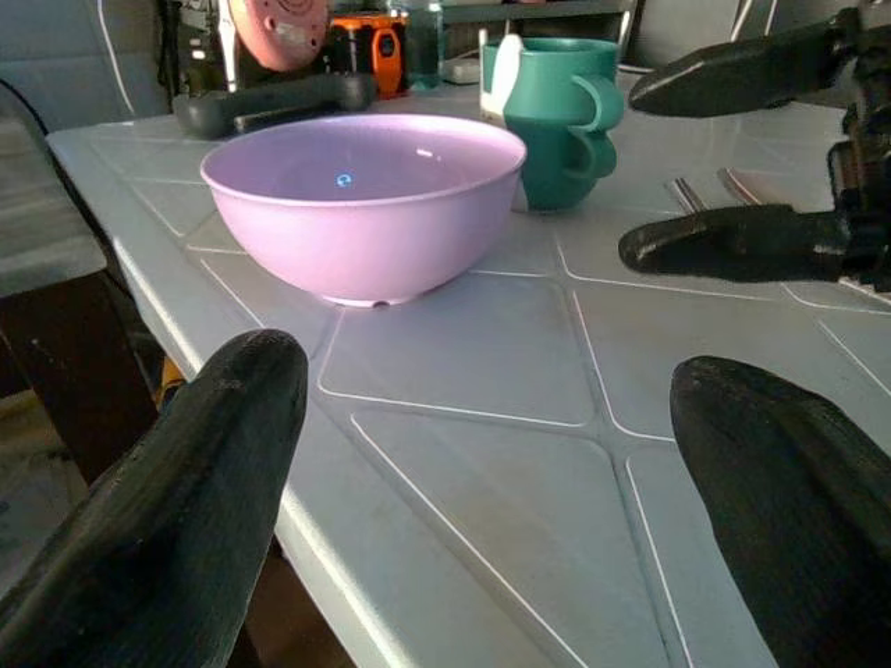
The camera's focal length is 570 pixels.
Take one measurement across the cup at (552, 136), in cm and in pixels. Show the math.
True size ~ 10.6 cm
Opposite edges: (552, 38), (552, 209)
Size in pixels = 209 - 38 = 171 px
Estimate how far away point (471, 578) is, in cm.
14.1
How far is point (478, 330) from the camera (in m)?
0.236
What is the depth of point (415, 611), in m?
0.136
